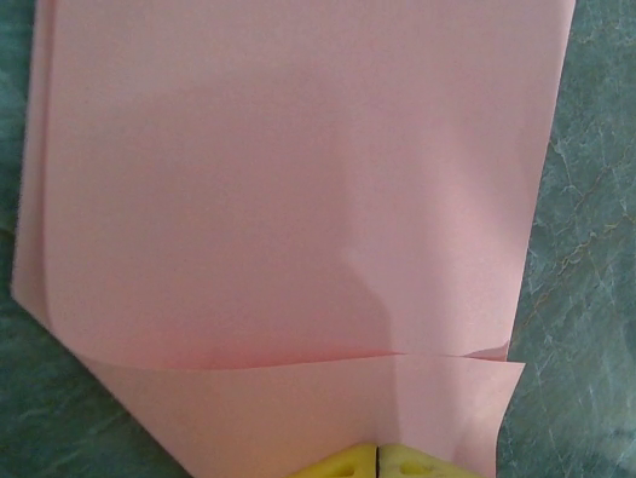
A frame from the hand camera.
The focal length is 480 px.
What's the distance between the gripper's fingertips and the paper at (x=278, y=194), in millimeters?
56
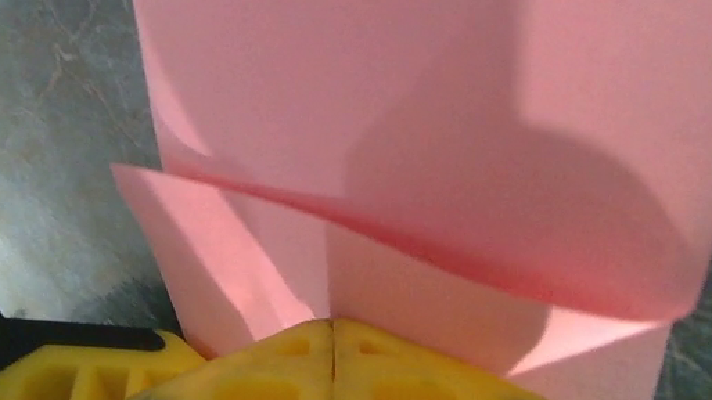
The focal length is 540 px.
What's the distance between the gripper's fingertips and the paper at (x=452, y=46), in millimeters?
55
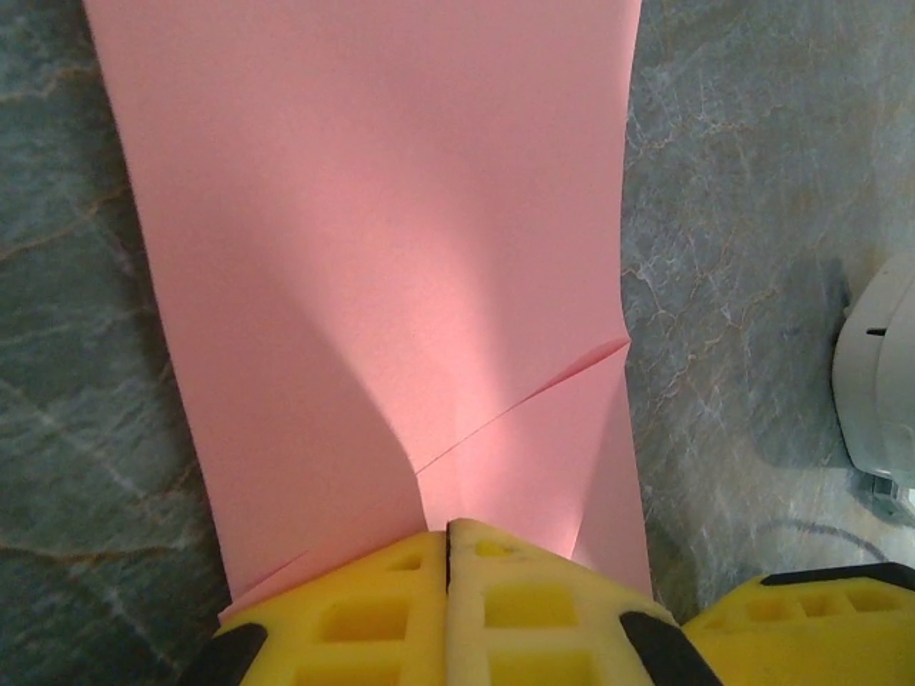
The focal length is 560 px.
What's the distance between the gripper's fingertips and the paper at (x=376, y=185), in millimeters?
61
